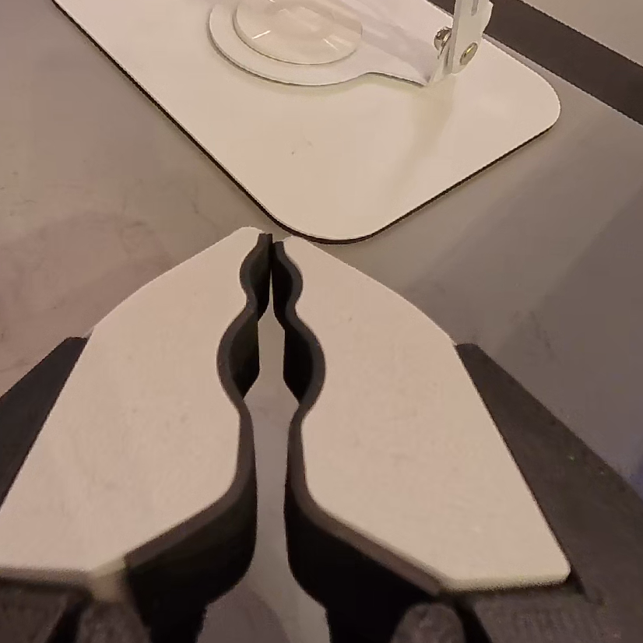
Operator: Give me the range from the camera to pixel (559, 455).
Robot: Approx. 82 millimetres
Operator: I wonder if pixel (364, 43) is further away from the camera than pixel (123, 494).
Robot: Yep
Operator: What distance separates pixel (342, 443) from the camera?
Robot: Approx. 81 millimetres
